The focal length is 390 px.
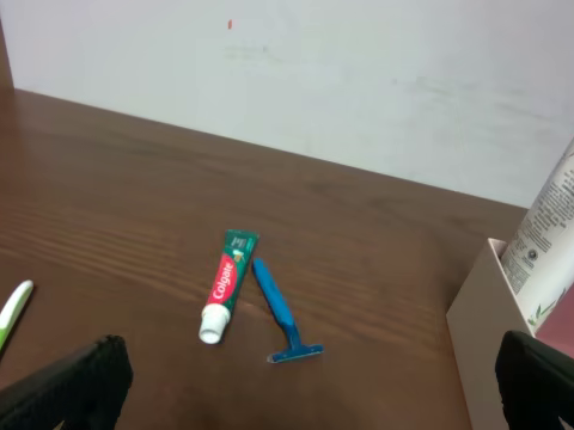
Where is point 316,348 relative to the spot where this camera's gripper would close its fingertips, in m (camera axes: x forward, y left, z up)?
(0.202, -0.019, -0.068)

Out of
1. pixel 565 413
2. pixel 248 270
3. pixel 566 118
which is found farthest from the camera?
pixel 566 118

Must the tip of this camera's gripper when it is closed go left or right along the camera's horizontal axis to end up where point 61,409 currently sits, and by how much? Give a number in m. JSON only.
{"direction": "left", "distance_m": 0.044}

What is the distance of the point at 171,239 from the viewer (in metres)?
0.392

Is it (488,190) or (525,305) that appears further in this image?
(488,190)

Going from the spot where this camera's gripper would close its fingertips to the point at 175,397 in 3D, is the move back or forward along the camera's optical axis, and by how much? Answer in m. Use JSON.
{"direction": "forward", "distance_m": 0.160}

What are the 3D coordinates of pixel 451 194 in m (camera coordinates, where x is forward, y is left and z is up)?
(0.593, -0.257, 0.033)

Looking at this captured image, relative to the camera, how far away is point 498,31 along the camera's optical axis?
19.06 inches

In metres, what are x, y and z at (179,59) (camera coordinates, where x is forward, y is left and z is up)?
(0.583, 0.158, 0.232)

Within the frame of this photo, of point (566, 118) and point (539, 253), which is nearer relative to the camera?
point (539, 253)

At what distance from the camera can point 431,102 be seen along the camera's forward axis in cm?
54.3

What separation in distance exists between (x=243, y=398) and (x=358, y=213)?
293mm

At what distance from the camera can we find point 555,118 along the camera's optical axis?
0.521 meters

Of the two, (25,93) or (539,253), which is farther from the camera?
(25,93)

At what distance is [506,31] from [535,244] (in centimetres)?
36.1

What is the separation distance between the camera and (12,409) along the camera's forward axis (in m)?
0.066

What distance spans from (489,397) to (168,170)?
42.7 cm

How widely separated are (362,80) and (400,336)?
14.45 inches

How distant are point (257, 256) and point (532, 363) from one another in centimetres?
32.4

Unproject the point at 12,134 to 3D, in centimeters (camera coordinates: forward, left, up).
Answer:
(52.1, 35.8, 10.6)

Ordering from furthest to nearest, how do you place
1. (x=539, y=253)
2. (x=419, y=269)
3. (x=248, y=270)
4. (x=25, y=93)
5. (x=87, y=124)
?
(x=25, y=93)
(x=87, y=124)
(x=419, y=269)
(x=248, y=270)
(x=539, y=253)

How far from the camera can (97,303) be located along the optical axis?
1.018ft

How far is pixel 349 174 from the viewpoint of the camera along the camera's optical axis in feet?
1.925

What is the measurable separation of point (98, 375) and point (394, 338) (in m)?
0.286

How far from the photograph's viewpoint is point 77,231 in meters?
0.380

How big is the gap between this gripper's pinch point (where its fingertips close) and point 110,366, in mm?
43

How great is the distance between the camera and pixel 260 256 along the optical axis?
1.286 ft
